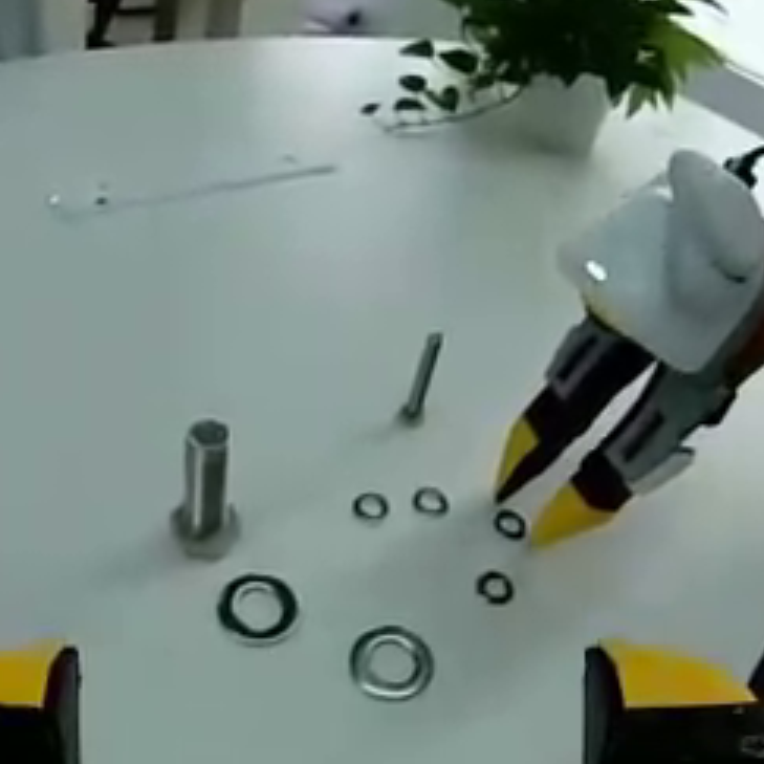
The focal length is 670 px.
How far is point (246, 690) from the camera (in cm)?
24.9
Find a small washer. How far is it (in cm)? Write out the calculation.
Pixel: (240, 586)
Endpoints: (218, 608), (297, 608)
Apparent size = 297 - 218 = 79 px
Actual size ≈ 3.5 cm
Depth = focal length * actual size / apparent size = 670 * 3.5 / 79 = 29.7 cm
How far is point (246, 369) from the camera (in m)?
0.409
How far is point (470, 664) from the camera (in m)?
0.272
